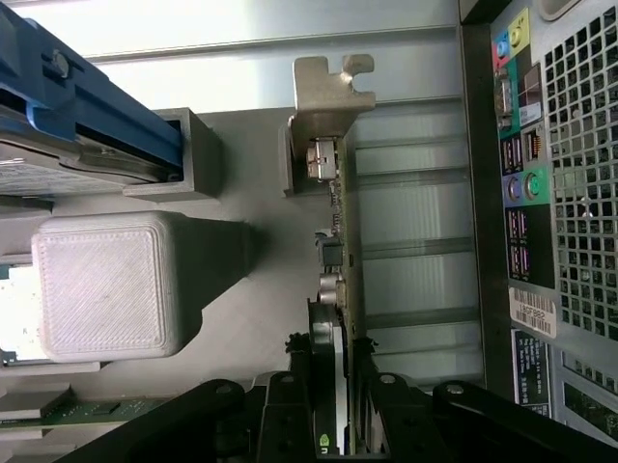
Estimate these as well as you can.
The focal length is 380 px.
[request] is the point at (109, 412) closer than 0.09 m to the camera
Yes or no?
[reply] No.
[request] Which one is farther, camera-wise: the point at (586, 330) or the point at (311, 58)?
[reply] point at (586, 330)
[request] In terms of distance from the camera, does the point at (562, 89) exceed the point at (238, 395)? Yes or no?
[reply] Yes.
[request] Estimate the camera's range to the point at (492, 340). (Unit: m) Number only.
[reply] 0.201
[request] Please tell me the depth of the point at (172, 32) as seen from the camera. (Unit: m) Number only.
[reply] 0.215
